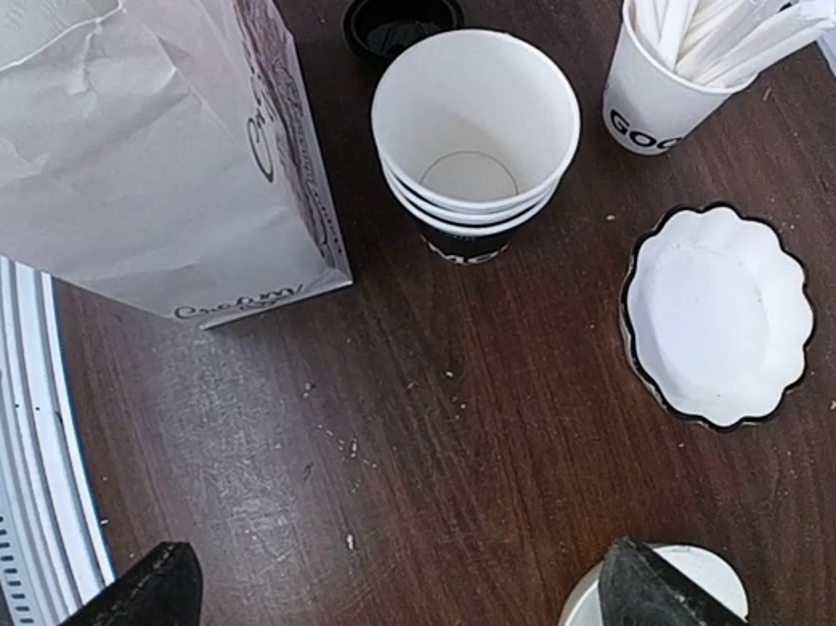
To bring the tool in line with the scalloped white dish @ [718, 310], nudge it right.
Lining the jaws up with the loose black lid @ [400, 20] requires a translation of 0 inches right and 5 inches up.
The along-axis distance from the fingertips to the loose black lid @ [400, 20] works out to 15 inches.
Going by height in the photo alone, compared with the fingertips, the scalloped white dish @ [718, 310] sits higher.
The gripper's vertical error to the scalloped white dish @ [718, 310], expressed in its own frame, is 2 inches down.
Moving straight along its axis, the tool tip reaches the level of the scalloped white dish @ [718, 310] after 9 inches.
